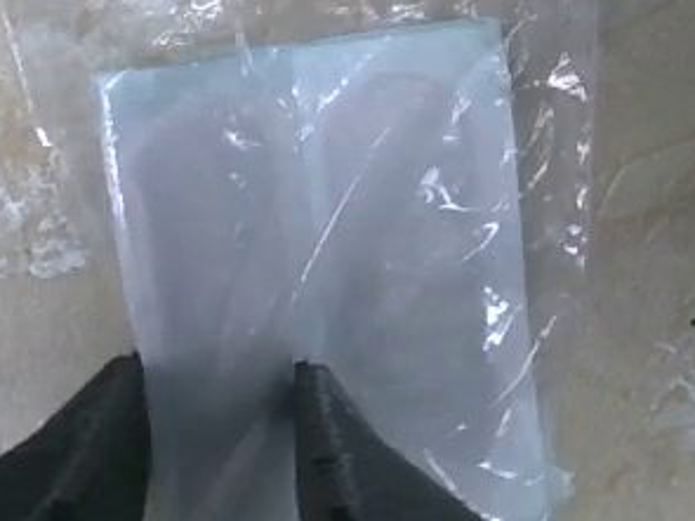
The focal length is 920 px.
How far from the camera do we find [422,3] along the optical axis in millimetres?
144

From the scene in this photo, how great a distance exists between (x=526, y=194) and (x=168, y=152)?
0.06 metres

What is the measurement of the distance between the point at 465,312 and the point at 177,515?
57 millimetres

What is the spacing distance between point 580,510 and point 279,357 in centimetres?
6.0

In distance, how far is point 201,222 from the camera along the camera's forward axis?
0.14m

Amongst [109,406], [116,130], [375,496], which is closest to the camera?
[375,496]

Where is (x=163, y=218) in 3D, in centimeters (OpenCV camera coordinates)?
(-2.9, -0.7, 14.1)

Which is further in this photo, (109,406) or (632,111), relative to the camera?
(632,111)

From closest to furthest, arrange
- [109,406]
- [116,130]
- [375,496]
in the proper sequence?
1. [375,496]
2. [109,406]
3. [116,130]

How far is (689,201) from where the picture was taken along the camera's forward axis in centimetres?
15.6

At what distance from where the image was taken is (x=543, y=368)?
158mm

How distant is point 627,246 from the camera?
15.6 centimetres

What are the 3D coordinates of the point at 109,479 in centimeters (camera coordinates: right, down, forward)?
(-2.7, 2.5, 10.3)

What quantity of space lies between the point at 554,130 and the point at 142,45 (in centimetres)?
6.7

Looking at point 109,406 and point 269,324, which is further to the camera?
point 269,324

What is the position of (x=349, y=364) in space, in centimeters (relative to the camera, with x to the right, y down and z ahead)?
(0.0, 1.7, 14.9)

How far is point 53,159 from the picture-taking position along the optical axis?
141mm

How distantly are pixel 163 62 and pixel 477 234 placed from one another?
0.06 metres

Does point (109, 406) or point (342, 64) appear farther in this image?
point (342, 64)

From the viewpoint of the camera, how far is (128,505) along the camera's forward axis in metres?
0.12

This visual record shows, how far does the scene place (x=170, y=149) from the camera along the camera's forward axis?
0.14m

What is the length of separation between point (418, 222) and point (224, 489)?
2.10 inches

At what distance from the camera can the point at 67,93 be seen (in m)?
0.14
